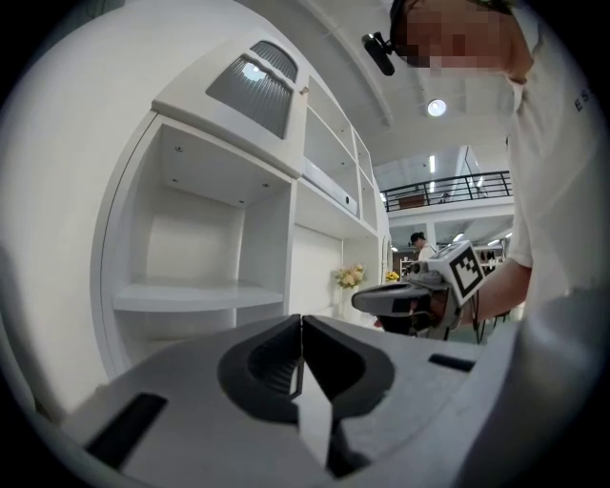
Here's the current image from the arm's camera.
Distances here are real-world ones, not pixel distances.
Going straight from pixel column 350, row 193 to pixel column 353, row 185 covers 0.041 meters.
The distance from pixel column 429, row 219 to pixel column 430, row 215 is 0.117 meters.
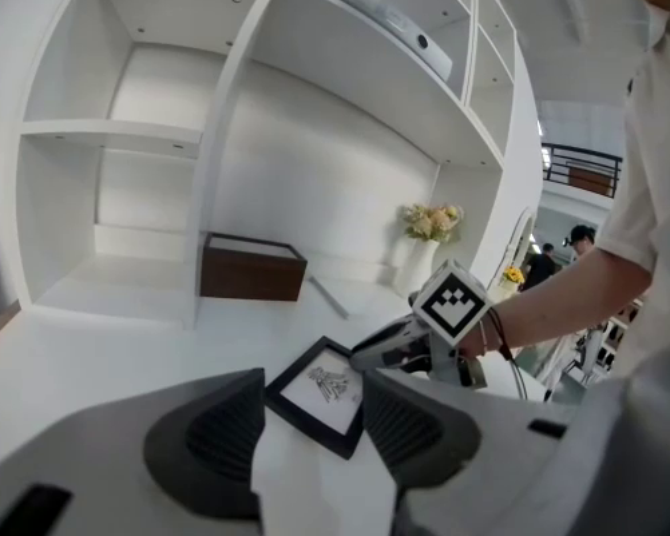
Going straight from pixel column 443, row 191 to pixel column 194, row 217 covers 0.746 meters.
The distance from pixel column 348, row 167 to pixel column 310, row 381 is 0.511 meters.
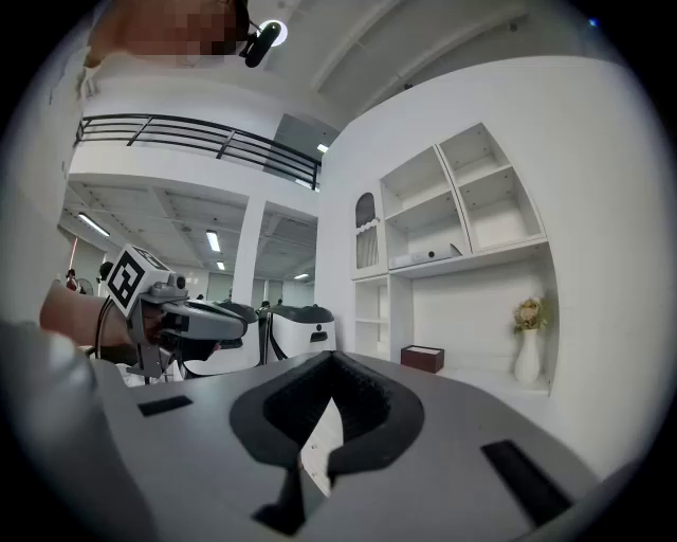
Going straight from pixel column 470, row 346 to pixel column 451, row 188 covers 0.753 meters.
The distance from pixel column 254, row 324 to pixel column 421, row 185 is 1.486 meters.
